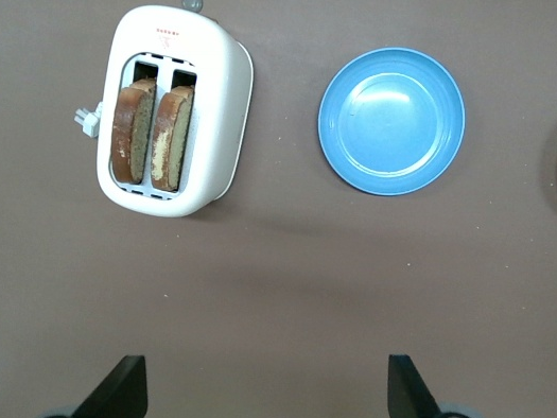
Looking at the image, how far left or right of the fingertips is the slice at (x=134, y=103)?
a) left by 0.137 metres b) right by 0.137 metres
a)

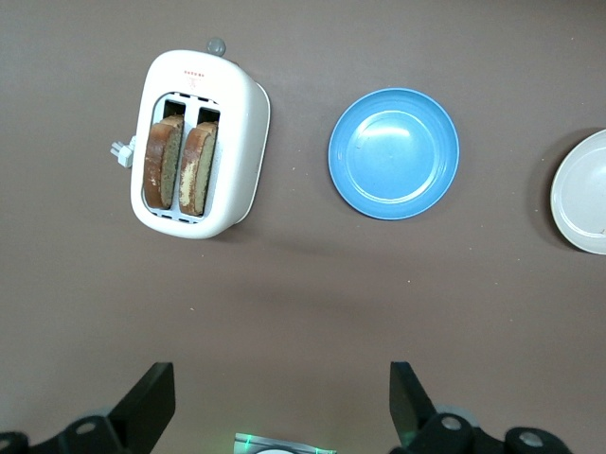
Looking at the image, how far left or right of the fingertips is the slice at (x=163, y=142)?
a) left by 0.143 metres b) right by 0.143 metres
a)

